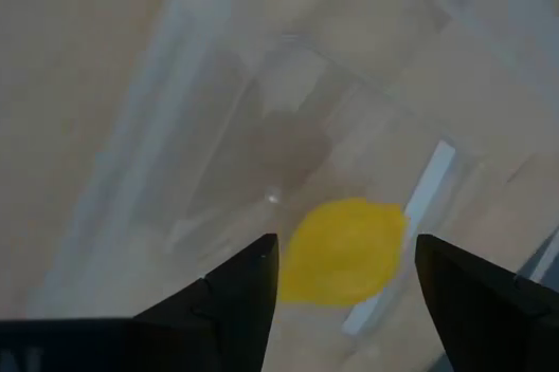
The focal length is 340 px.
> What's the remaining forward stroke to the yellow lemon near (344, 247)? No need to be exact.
3 cm
